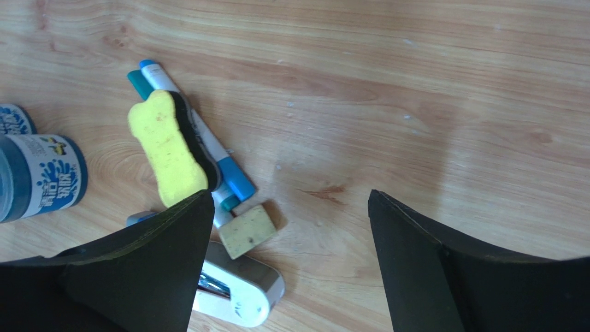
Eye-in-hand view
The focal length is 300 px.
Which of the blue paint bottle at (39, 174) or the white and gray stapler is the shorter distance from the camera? The white and gray stapler.
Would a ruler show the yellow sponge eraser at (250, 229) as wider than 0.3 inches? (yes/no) Yes.
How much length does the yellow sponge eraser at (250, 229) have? Around 1.3 inches.
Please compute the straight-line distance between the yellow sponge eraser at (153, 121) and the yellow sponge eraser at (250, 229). Around 3.5 inches.
